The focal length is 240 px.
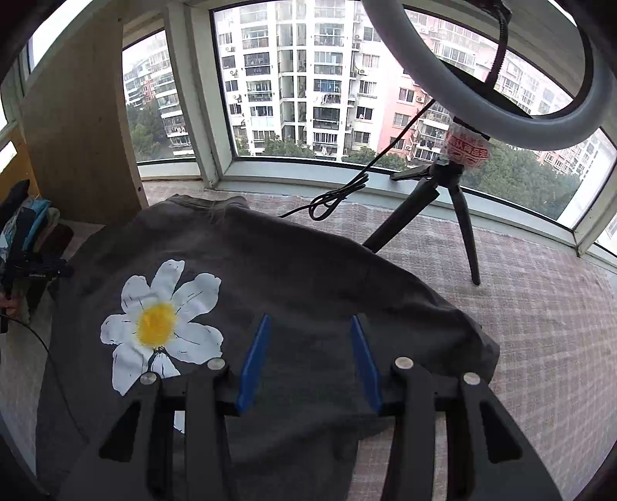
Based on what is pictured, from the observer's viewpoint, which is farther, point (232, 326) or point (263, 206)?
point (263, 206)

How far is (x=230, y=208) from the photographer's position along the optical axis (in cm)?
30.1

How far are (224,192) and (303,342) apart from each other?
0.850 feet

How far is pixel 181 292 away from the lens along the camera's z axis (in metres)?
0.242

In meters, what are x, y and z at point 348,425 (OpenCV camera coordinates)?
(0.034, 0.142, 0.164)

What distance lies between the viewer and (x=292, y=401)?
17.8 centimetres

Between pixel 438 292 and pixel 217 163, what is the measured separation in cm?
39.3

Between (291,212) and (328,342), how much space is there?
0.582 feet

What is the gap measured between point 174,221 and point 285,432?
0.309m

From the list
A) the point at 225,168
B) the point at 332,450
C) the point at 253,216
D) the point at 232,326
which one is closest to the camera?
the point at 332,450

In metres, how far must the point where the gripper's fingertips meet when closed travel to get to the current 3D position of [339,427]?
0.114

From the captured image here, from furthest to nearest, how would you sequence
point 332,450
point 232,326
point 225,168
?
1. point 225,168
2. point 232,326
3. point 332,450

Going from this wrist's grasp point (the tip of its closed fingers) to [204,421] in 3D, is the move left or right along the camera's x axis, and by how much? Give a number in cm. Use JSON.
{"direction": "left", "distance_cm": 2.8}

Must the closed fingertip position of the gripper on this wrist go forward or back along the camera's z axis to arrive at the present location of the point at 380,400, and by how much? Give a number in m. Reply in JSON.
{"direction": "back", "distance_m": 0.068}

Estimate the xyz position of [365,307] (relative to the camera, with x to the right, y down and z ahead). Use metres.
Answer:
(0.058, 0.049, 0.232)

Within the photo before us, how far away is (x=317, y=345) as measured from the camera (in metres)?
0.210

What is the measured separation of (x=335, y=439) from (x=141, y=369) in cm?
20.2

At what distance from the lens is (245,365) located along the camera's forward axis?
75mm

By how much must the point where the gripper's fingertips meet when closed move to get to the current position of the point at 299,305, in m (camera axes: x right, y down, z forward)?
(-0.010, 0.010, 0.105)

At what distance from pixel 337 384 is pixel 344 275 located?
109mm

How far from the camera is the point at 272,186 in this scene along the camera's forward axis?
0.354 meters

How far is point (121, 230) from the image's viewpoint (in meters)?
0.301

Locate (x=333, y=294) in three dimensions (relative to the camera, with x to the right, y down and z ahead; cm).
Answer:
(2.5, 3.6, 24.1)

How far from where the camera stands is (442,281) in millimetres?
248

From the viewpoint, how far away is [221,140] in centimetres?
36.9

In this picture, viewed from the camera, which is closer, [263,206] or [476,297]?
[476,297]

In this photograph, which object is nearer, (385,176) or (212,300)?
(212,300)
